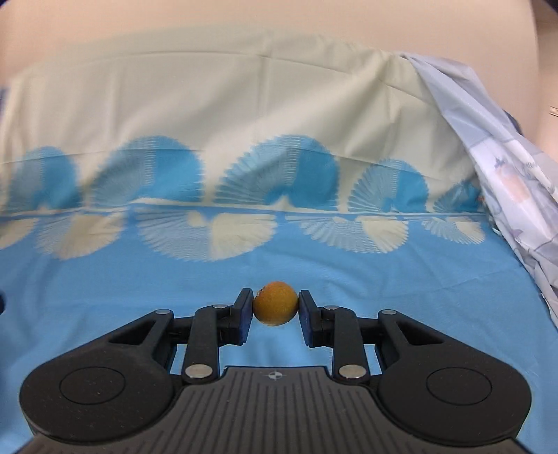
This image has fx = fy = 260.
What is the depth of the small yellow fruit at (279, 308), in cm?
13.3
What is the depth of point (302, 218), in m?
0.528
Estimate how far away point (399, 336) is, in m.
0.072
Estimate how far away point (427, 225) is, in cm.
55.4
